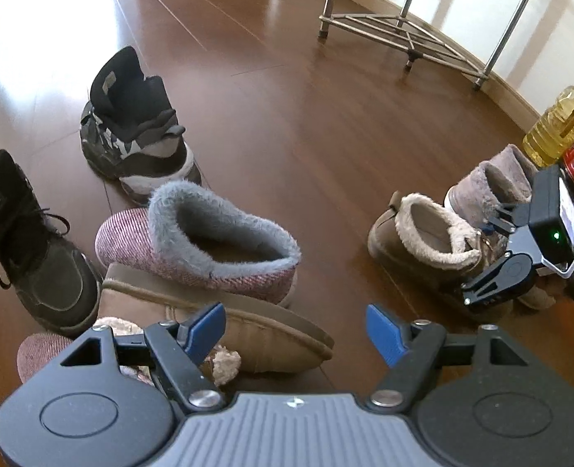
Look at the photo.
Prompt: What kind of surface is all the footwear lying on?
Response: A dark brown wooden-looking floor

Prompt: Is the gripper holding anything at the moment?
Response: No, the gripper's jaws are open and not holding anything.

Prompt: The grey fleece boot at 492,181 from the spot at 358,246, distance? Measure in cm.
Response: 23.6 centimeters

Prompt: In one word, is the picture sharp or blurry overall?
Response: Sharp

